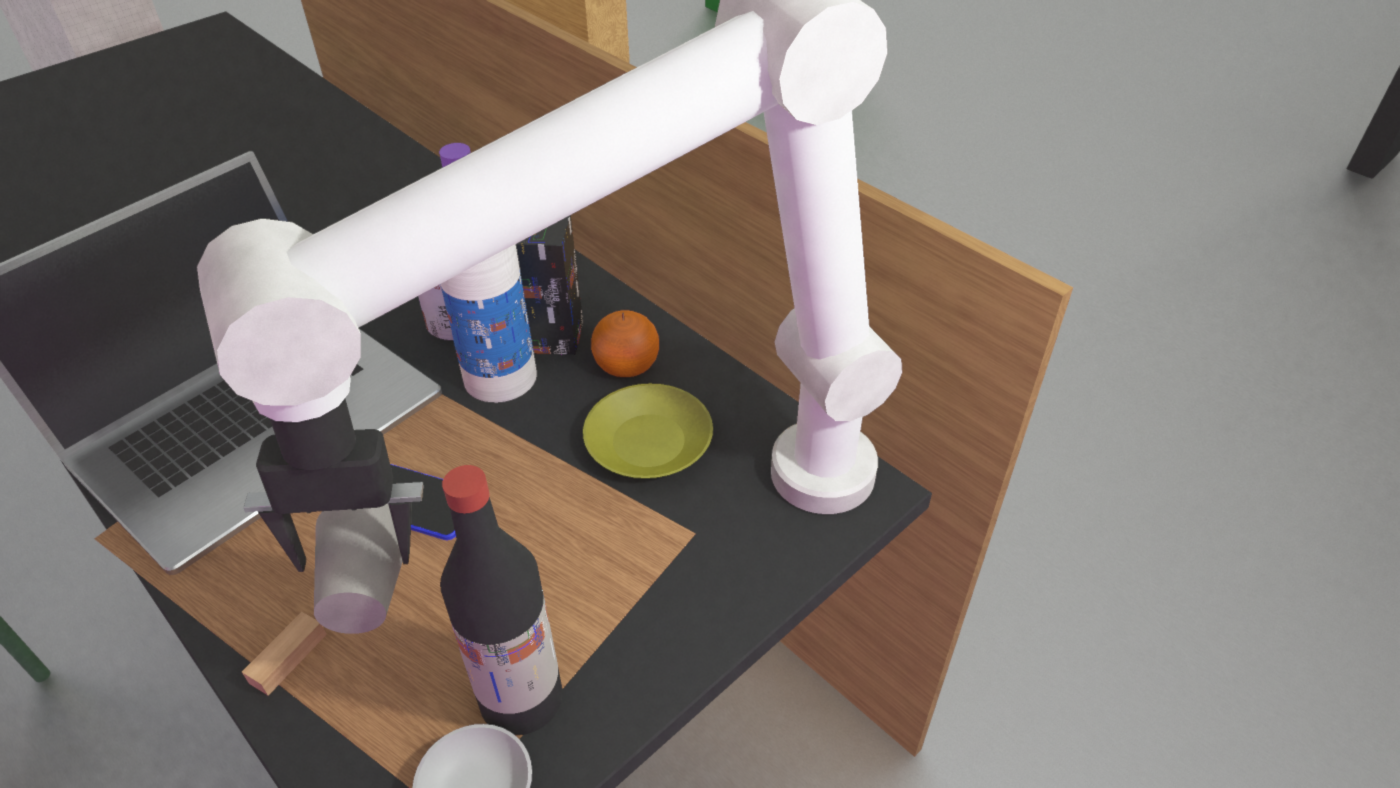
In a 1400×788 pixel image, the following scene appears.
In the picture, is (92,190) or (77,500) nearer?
(92,190)

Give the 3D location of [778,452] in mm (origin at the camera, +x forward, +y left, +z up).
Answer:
(1068, -85, -63)

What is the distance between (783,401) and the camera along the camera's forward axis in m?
1.173

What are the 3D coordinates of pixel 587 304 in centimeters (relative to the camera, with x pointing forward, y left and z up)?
(130.4, 14.8, 11.8)

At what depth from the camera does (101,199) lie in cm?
148.7

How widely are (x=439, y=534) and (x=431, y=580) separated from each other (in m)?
0.052

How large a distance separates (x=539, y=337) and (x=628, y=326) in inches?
5.03

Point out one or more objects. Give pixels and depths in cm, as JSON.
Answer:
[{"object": "cup", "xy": [355, 568], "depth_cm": 80.8}, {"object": "plate", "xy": [647, 430], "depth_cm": 113.5}]

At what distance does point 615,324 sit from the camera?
1161 millimetres

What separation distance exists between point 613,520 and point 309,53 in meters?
3.291

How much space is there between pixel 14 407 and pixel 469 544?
87.13 inches

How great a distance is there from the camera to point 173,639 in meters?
1.913

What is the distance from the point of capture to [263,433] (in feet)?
3.684

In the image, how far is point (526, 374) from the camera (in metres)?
1.173

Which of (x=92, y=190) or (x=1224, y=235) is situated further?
(x=1224, y=235)

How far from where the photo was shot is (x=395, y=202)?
647mm

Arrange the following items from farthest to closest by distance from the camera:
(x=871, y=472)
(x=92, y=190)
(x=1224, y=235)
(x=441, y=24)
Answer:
(x=1224, y=235) → (x=441, y=24) → (x=92, y=190) → (x=871, y=472)

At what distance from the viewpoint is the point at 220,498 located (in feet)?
3.462
